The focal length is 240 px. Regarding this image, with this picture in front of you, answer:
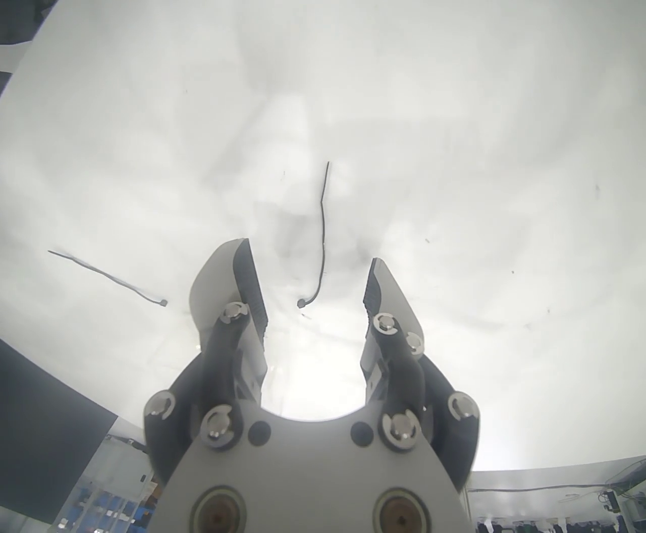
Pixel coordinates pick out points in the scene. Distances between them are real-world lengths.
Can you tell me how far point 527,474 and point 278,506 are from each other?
146.97 inches

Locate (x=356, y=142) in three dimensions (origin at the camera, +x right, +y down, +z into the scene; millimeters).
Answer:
(17, -51, 98)

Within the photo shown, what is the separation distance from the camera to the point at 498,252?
4.64 inches

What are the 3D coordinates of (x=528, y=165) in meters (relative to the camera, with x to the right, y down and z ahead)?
(0.086, -0.040, 0.092)

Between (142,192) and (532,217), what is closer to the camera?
(532,217)

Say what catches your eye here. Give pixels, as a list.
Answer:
- black zip tie (324, 246)

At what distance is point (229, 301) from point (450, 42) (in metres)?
0.117

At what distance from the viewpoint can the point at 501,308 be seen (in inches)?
5.52

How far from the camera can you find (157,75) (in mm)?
92

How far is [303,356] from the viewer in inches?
8.22

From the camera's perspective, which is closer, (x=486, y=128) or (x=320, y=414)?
(x=486, y=128)

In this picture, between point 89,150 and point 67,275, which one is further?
point 67,275

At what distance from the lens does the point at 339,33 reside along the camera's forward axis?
0.250 feet

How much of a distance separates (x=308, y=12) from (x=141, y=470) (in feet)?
19.848

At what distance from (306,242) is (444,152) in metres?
0.076

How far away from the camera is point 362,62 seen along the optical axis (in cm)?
8.1

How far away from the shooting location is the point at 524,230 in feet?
0.358

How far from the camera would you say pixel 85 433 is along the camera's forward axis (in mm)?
594
